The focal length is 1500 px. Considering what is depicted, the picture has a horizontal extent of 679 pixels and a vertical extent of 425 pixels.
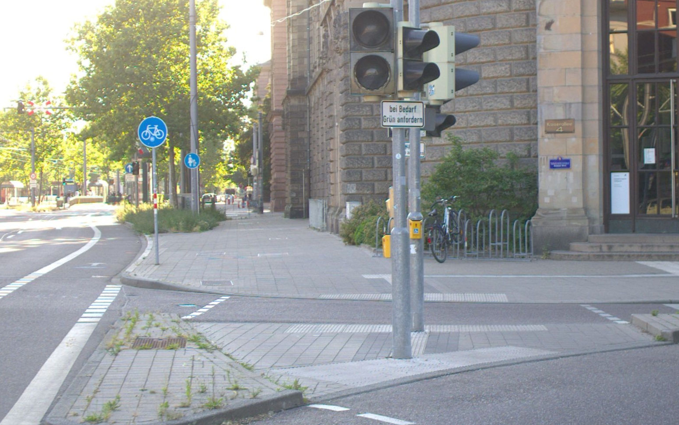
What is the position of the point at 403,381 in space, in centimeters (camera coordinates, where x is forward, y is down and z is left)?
(1187, 132, -50)

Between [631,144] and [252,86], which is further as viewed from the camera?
[252,86]

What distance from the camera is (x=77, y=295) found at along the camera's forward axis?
22.6m

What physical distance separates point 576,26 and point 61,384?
2016 centimetres

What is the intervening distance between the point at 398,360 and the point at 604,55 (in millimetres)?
18053

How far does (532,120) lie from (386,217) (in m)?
3.82

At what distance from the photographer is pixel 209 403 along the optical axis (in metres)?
9.92

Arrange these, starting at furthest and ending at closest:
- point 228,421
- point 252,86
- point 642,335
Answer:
point 252,86 → point 642,335 → point 228,421

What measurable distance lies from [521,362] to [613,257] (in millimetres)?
16141

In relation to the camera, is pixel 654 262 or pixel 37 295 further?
pixel 654 262

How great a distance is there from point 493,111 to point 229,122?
136ft

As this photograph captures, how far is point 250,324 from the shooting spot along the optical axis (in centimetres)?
1730

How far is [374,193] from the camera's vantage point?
3987 cm

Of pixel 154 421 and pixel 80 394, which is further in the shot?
pixel 80 394

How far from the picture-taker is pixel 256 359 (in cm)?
1349

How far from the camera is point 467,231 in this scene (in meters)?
28.9

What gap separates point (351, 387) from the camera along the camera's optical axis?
11517mm

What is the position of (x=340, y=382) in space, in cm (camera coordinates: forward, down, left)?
(1181, 133, -1)

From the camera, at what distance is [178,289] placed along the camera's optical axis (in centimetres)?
2363

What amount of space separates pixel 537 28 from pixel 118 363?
21.1 metres

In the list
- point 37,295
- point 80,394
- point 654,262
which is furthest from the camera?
point 654,262

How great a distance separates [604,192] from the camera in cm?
3011

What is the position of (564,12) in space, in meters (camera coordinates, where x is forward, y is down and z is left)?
(30.15, -3.97, -4.51)
